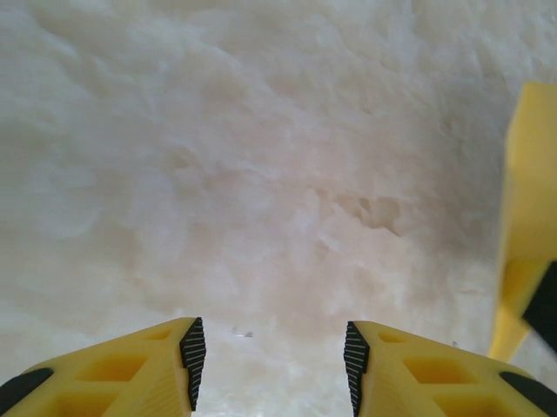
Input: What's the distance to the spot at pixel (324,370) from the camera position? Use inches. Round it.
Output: 9
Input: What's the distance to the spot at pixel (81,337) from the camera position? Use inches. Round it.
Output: 7
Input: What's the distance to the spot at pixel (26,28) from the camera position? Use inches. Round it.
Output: 7
